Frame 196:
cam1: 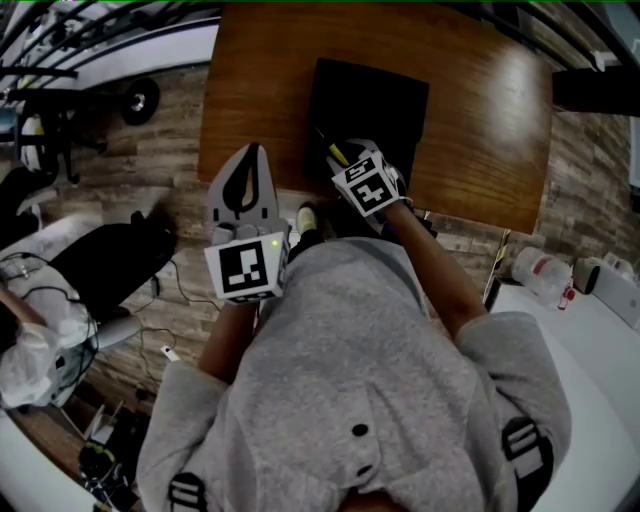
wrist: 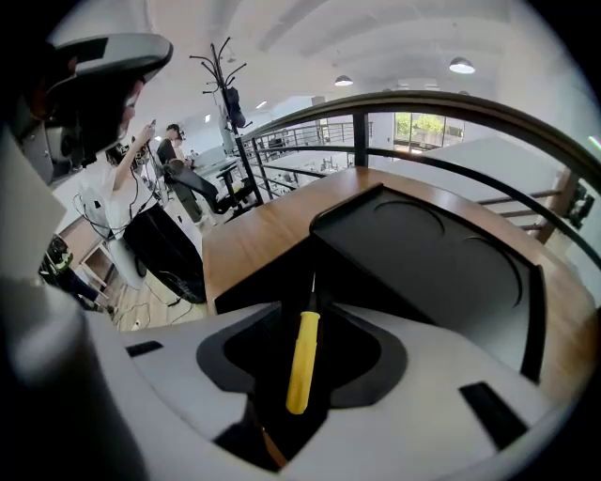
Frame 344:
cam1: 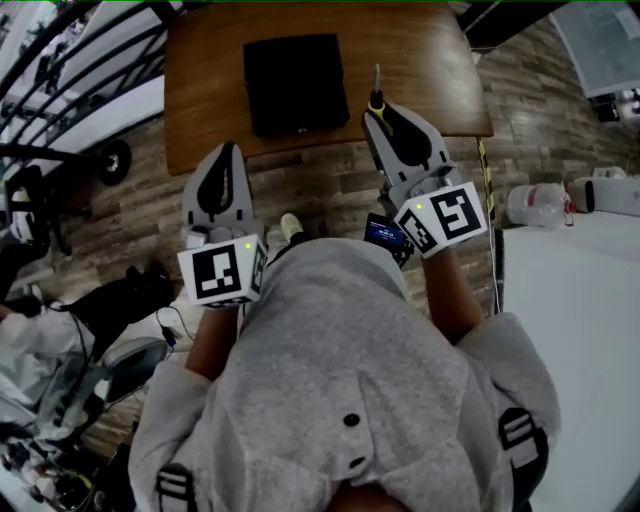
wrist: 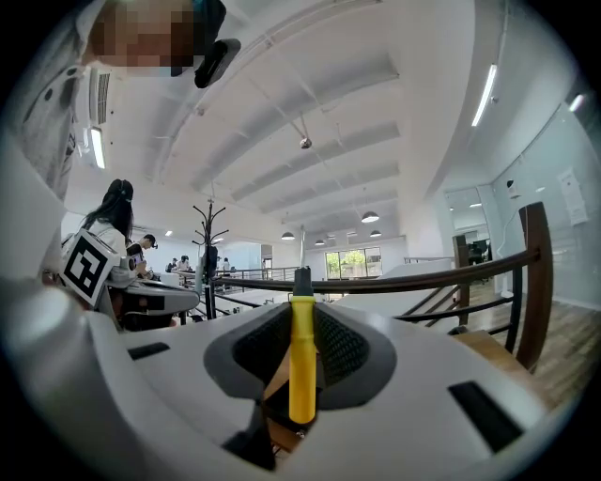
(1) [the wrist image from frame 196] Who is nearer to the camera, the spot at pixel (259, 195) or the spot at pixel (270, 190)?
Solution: spot at pixel (259, 195)
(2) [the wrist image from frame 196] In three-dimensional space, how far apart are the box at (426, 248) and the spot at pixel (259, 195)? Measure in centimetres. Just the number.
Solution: 131.7
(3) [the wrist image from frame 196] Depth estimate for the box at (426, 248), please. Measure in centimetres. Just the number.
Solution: 10.7
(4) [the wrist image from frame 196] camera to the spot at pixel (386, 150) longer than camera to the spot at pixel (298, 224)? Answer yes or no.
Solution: yes
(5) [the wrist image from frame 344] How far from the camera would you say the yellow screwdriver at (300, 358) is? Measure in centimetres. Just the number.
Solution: 8.4
